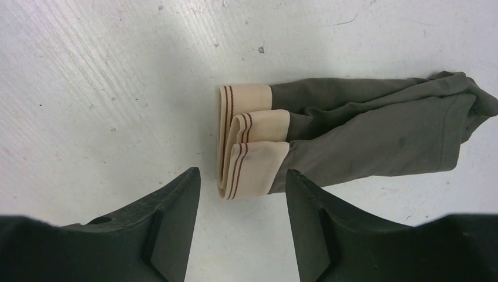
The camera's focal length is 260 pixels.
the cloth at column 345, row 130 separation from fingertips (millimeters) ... 83
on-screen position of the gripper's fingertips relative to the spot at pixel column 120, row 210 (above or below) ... above
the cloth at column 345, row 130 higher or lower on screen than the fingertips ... higher
